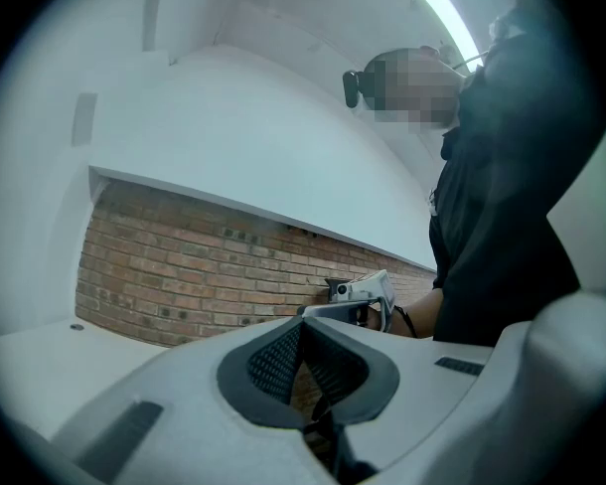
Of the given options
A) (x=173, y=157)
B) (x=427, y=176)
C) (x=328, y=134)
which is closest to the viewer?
(x=173, y=157)

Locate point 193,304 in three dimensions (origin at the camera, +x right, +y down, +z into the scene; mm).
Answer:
(-476, 270, 539)

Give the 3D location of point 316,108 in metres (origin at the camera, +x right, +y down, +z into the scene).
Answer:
(0.125, -1.230, 1.111)

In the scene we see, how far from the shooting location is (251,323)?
2.141 feet

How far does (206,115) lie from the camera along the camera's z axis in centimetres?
56.6

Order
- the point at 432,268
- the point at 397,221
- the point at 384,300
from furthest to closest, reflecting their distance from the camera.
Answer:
the point at 432,268 > the point at 397,221 > the point at 384,300

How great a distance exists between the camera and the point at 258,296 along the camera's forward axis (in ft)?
2.30

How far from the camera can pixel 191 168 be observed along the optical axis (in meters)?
0.51

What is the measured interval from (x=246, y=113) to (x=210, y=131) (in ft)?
0.94

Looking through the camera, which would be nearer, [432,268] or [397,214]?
[397,214]

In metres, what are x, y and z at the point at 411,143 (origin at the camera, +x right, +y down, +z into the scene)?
(2.031, -1.849, 2.147)

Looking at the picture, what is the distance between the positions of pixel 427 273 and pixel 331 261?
223.0 centimetres

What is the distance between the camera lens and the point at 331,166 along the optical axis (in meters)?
0.99

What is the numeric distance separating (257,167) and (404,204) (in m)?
1.80

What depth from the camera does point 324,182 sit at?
0.91 metres

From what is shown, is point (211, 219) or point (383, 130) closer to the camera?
point (211, 219)

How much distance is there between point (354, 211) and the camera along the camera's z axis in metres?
1.01

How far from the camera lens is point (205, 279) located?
0.59 meters

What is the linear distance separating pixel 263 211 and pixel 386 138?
2.81 metres

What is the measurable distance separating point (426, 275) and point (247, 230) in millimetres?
2723

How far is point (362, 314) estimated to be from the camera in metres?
0.22

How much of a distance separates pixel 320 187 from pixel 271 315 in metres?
0.77

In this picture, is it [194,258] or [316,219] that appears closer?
[194,258]
